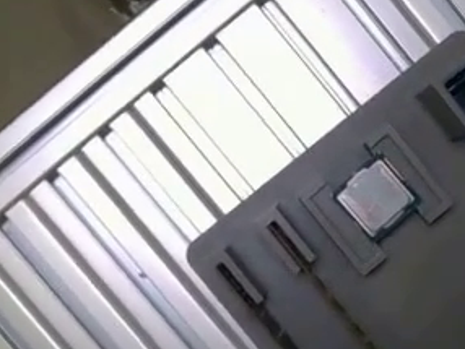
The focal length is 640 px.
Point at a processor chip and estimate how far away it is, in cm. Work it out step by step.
Pixel: (378, 197)
Opposite edges: (355, 174), (397, 221)
Size in the image = sqrt((397 - 355)^2 + (221 - 174)^2) = 63 px
Real size: about 3.5 cm
Depth = focal length * real size / size in the image = 640 * 3.5 / 63 = 35.6 cm
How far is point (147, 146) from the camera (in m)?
0.37
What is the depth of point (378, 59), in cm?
36.9
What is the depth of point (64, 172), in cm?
37.1
